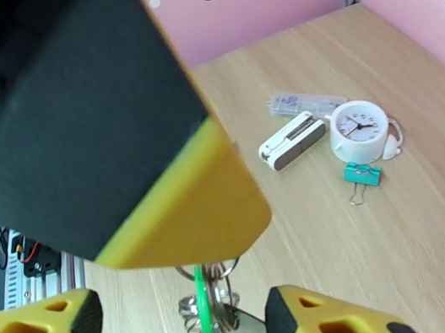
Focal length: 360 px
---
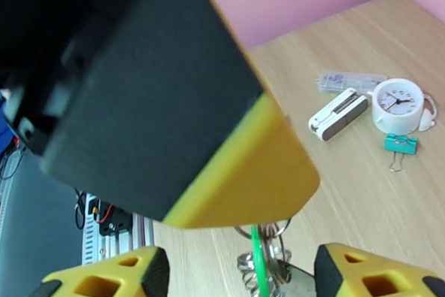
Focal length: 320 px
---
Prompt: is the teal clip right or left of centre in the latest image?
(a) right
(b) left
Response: a

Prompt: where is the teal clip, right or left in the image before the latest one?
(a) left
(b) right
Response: b

